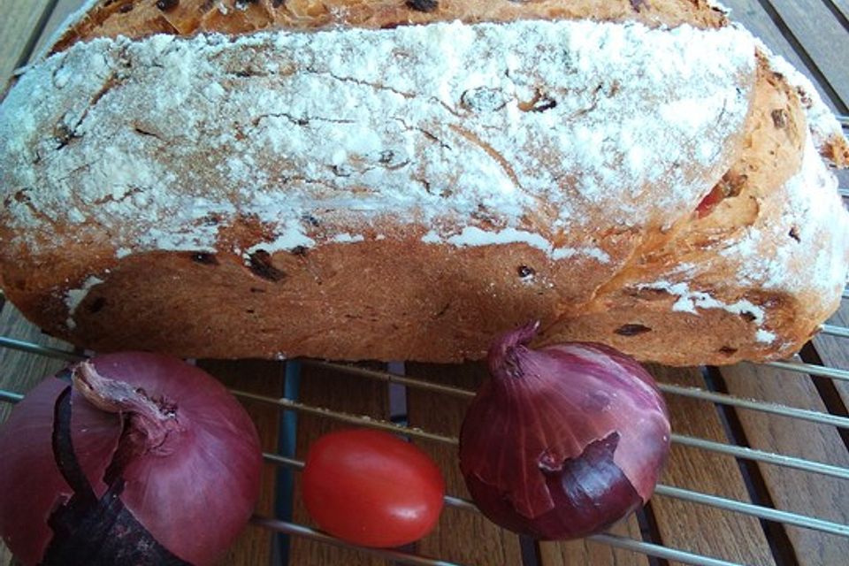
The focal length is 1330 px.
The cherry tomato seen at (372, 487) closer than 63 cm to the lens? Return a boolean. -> True
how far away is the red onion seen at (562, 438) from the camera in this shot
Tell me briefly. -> The depth is 34.4 cm.
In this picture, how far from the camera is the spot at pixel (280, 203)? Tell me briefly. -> The depth is 36.0 cm.
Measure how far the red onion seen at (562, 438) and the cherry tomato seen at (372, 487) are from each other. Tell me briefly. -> About 5.5 cm, straight-line.
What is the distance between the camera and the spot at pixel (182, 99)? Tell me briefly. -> I'd estimate 36.3 cm.
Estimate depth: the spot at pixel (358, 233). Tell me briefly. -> I'd estimate 36.4 cm.
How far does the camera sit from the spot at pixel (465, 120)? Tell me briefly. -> It's about 35.8 cm away.
